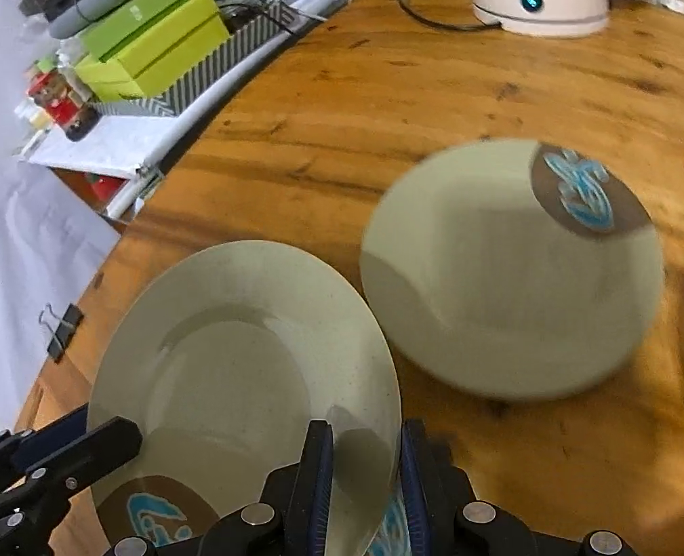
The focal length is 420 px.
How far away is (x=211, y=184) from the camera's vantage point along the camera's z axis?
12.91 inches

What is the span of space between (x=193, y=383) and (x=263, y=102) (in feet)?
1.006

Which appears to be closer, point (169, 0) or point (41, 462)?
point (41, 462)

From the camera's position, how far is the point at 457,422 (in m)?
0.169

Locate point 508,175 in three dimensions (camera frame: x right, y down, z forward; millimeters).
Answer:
(91, -58, 213)

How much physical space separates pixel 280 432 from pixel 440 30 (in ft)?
1.298

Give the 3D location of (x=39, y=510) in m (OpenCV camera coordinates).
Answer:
(-0.107, 0.076, 0.099)

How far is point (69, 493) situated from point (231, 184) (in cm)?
25.2

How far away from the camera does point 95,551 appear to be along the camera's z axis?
190 mm

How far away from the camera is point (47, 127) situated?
2.481 feet

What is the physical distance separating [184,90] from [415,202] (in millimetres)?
359

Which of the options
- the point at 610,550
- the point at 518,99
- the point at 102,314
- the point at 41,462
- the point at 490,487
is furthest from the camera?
the point at 102,314

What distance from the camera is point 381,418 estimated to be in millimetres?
118

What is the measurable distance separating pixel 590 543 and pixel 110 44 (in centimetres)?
59.3

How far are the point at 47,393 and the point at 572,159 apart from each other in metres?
0.419

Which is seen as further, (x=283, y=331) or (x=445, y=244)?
(x=445, y=244)

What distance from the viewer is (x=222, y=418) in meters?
0.148

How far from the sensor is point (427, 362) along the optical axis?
17.0cm

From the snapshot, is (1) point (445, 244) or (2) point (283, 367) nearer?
(2) point (283, 367)

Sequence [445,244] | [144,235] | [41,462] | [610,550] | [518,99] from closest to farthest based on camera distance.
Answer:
1. [610,550]
2. [41,462]
3. [445,244]
4. [518,99]
5. [144,235]

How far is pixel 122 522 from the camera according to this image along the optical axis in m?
0.136

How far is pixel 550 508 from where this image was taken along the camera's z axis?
0.441 ft

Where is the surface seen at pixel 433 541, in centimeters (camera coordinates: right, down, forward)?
(1.7, 5.0, 6.6)
